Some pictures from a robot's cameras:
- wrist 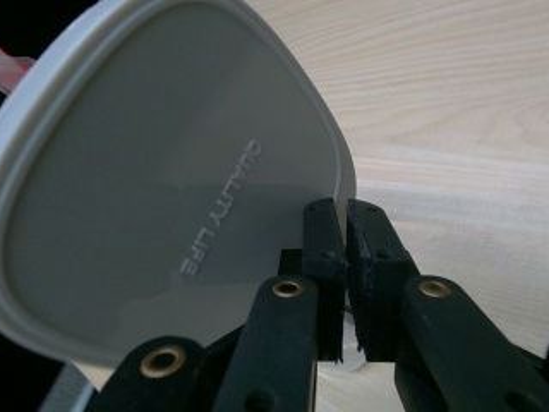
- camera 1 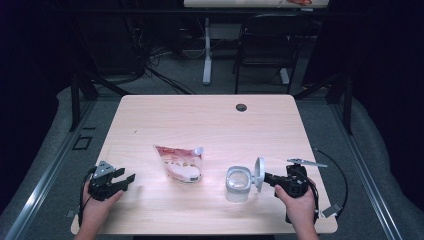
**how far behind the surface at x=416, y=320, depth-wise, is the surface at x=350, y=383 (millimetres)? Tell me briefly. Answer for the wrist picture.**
By about 123 mm.

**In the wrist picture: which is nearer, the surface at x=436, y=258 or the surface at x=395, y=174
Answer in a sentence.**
The nearer one is the surface at x=436, y=258.

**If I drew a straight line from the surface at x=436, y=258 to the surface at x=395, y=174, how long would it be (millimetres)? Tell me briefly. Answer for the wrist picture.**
Close to 64 mm.

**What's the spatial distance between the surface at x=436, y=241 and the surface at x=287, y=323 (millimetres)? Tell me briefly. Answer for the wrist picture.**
About 158 mm, straight-line.

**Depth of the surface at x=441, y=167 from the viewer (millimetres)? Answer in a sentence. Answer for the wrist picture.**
I'd estimate 213 mm.

